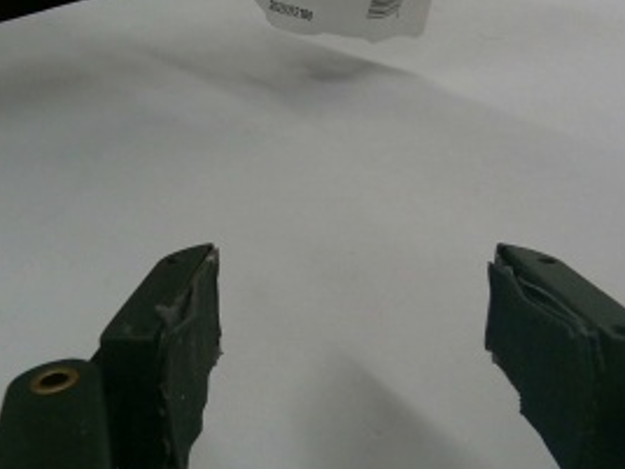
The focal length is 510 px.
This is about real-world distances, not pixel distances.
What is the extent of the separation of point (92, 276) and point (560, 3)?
32.9cm

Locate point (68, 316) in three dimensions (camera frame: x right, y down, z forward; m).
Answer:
(-0.074, 0.025, 0.152)

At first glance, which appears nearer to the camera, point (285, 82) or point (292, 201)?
point (292, 201)

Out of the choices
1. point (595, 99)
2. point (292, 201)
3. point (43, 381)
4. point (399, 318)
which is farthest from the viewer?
point (595, 99)

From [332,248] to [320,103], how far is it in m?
0.097

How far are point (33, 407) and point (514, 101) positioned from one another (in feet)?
0.774

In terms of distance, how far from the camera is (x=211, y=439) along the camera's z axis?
12.3 cm

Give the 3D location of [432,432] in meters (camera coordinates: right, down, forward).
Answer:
(0.030, 0.049, 0.124)

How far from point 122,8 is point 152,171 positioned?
0.193 meters

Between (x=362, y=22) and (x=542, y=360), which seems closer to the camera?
(x=542, y=360)

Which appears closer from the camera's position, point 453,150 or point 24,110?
point 453,150

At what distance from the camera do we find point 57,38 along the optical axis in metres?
0.305

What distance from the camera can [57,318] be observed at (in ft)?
0.495

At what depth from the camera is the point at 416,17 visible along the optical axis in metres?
0.254

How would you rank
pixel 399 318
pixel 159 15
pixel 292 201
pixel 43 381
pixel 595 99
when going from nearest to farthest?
pixel 43 381, pixel 399 318, pixel 292 201, pixel 595 99, pixel 159 15

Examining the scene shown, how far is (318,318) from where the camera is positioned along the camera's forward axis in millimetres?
150

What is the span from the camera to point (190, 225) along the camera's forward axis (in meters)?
0.180

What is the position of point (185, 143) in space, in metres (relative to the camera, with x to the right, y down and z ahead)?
(-0.054, -0.039, 0.219)

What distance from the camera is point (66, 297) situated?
0.515 ft

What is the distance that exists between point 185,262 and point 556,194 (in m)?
0.150

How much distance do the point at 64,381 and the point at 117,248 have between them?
112mm

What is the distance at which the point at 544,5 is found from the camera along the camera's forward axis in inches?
12.94

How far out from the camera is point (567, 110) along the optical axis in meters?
0.233
